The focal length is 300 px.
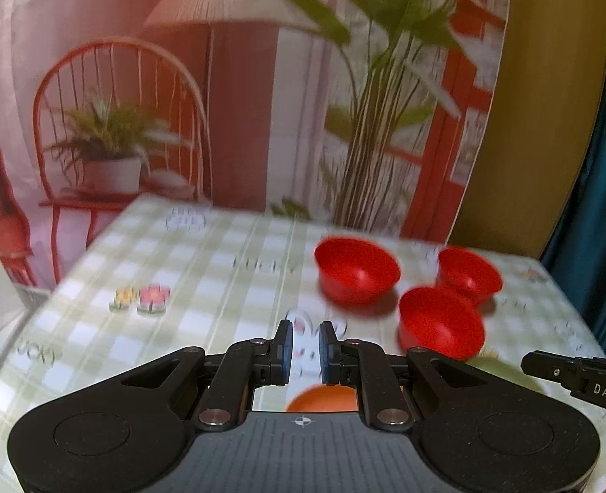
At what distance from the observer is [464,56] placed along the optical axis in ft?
1.280

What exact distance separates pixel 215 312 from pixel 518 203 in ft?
2.128

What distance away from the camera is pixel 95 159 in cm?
50.2

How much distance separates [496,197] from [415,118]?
26.4 cm

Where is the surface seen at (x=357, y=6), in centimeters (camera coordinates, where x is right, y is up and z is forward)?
(8.4, 37.5, 35.6)

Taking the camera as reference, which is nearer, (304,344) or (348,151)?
(304,344)

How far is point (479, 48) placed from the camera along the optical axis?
14.75 inches

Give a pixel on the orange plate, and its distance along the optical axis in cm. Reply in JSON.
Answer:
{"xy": [321, 399], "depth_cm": 24.5}

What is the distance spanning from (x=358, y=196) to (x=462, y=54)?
0.345 meters

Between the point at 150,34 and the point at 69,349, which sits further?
the point at 150,34

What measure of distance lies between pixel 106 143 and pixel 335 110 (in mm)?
445

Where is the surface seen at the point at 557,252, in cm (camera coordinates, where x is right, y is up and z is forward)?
(64.3, -0.8, 56.3)

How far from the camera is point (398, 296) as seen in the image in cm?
41.7

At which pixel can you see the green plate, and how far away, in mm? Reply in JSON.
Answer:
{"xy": [495, 367], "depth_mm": 290}

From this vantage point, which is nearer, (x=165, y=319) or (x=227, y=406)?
(x=227, y=406)

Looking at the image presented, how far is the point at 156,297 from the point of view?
1.145 feet

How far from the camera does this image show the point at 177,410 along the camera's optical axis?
0.063m

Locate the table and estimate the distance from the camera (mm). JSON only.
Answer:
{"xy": [188, 314], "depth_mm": 337}

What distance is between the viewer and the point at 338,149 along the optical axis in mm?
520

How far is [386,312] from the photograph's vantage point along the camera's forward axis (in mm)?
387
